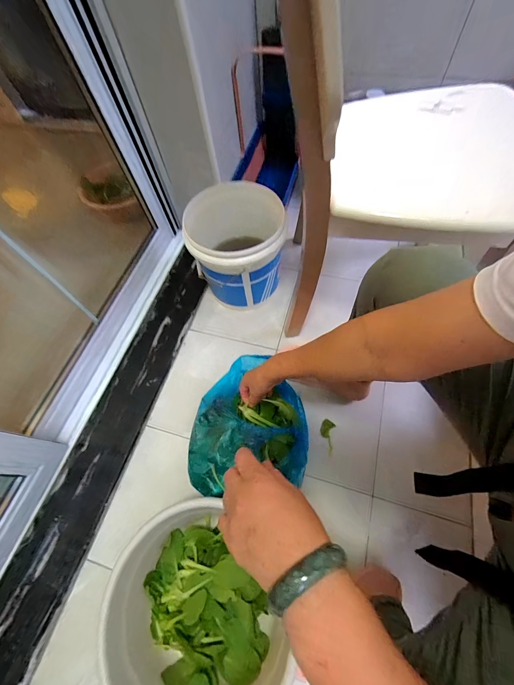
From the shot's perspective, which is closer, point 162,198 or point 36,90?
point 162,198

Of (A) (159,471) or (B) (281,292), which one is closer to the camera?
(A) (159,471)

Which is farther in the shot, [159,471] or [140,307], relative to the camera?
[140,307]

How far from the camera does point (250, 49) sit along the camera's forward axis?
77.1 centimetres

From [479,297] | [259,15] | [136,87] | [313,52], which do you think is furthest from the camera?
[259,15]

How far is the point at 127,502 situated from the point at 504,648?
667 millimetres

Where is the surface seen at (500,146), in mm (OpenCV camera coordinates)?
(609, -491, 718)

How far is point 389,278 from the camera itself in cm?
36.7

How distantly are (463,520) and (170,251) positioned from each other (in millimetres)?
1024

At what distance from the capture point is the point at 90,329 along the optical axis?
0.772 m

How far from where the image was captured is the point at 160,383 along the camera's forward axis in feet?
2.511

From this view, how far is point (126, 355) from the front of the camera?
2.624 ft

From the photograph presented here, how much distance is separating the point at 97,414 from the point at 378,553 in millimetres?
715

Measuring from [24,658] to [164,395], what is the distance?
543 mm

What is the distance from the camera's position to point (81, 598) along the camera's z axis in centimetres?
58.3

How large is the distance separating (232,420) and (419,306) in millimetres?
433

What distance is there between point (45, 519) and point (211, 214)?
86.7 centimetres

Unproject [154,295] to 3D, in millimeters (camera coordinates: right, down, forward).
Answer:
(-317, -144, 883)

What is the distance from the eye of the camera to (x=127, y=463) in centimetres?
70.3

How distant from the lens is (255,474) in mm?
254

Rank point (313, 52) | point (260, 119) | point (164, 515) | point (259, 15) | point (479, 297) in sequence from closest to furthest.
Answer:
point (479, 297) < point (313, 52) < point (164, 515) < point (259, 15) < point (260, 119)

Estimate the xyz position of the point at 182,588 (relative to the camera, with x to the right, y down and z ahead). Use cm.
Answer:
(-14.2, 47.1, 54.7)

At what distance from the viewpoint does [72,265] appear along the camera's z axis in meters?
0.967
